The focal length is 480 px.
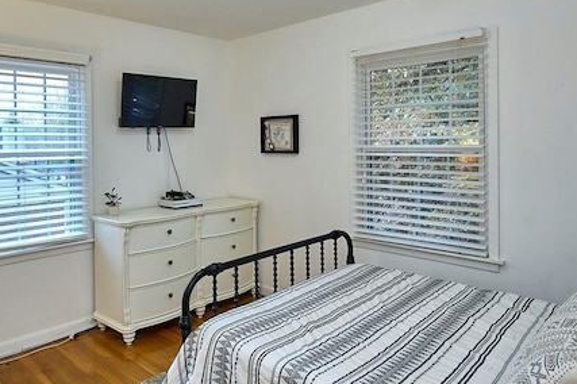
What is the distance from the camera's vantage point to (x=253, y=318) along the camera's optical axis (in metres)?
2.01

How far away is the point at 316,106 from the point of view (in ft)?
12.4

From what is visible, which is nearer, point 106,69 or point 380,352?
point 380,352

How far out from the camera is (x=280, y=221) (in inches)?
161

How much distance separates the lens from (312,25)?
377 cm

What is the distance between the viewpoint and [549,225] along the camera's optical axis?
110 inches

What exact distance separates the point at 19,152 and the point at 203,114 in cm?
162

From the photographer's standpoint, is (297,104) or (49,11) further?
(297,104)

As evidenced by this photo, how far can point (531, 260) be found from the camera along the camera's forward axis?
2.85m

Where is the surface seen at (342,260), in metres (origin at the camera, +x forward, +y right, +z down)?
(3.64, 0.40, 0.52)

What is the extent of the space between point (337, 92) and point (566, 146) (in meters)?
1.54

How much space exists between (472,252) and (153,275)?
2130 millimetres

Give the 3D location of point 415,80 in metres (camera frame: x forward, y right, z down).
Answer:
(3.26, 0.81, -0.71)

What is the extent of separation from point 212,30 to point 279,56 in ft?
1.91

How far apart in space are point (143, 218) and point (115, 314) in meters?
0.71

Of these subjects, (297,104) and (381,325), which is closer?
(381,325)

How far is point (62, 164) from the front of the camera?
3264 millimetres

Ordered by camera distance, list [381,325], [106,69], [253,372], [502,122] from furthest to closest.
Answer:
1. [106,69]
2. [502,122]
3. [381,325]
4. [253,372]

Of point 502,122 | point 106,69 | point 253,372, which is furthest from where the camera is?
point 106,69

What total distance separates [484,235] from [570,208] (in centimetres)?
47

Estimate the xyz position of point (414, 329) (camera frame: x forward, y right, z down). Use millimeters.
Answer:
(2031, 525, 579)

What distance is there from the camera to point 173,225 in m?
3.47

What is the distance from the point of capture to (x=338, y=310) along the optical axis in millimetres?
2181
